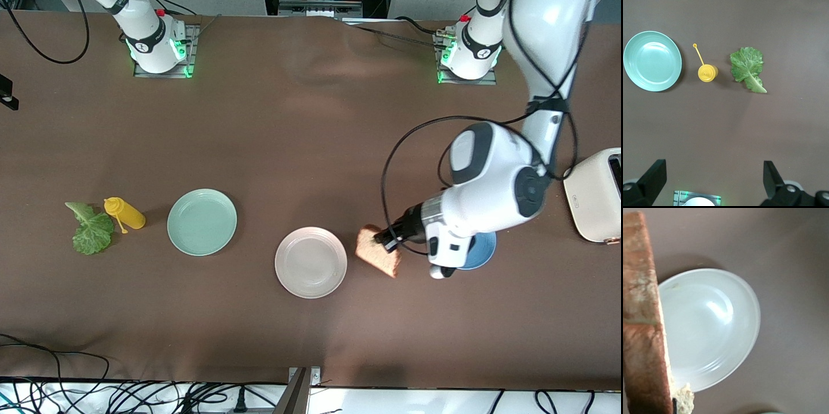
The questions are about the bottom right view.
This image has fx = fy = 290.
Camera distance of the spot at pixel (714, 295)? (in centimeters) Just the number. 41.8
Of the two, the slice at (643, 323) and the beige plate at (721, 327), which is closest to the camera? slice
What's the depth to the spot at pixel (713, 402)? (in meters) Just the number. 0.530
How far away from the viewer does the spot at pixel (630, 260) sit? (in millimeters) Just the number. 134
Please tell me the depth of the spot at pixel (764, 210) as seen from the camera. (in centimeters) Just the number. 40.9
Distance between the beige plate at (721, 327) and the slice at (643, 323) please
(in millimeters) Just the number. 339
